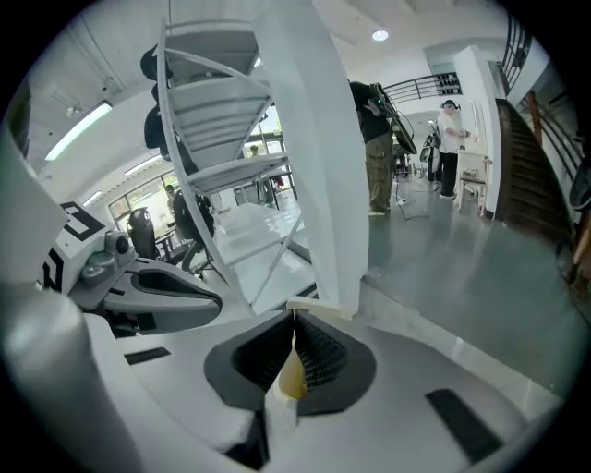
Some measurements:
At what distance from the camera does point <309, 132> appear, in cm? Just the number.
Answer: 39.8
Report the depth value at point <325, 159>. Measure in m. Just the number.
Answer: 0.421
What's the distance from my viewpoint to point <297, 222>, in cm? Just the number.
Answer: 75.4
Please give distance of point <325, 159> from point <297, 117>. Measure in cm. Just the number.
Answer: 19.0
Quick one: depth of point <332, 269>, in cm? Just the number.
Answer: 63.3
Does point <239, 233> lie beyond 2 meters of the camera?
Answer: no
